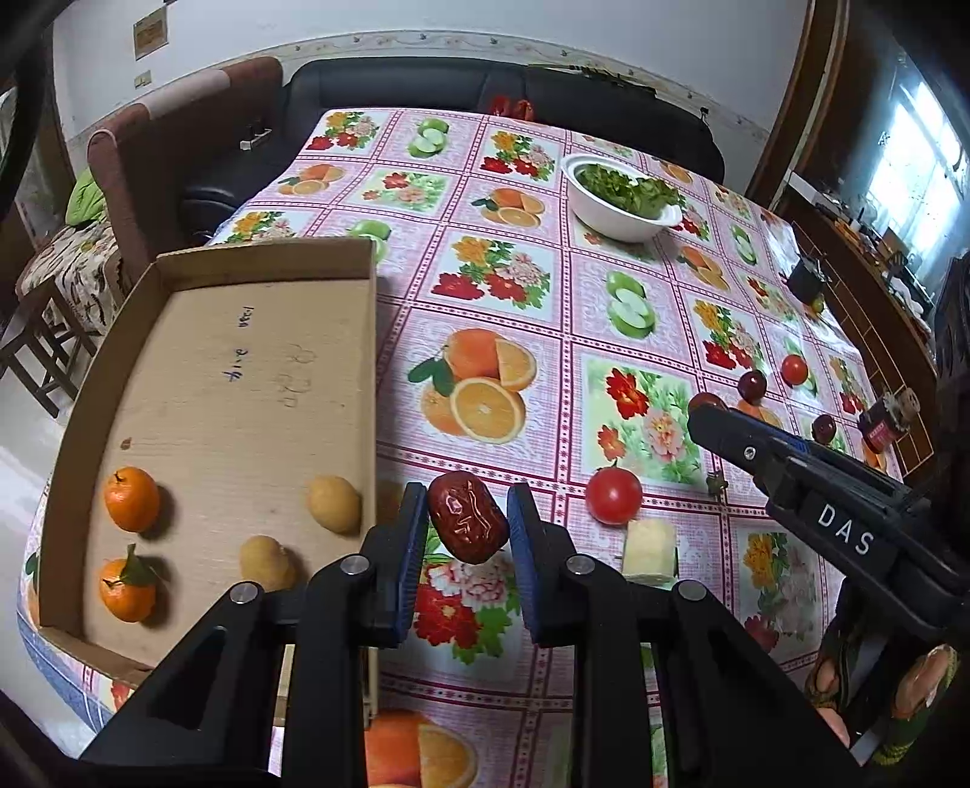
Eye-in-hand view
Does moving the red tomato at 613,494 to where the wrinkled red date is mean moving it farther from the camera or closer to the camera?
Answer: closer
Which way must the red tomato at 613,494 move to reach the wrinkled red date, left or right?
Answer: left
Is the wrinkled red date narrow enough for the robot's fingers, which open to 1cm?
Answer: no
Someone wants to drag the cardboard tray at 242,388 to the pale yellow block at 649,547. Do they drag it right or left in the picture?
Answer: right
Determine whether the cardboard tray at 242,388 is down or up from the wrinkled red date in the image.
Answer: up
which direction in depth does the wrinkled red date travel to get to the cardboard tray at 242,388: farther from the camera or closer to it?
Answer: farther
